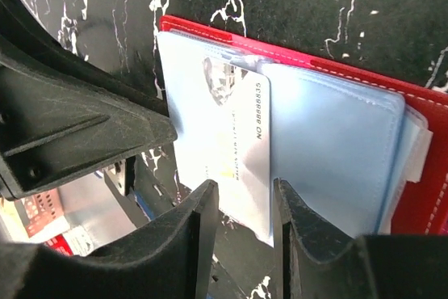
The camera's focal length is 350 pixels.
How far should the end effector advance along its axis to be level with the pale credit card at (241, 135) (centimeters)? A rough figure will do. 2 cm
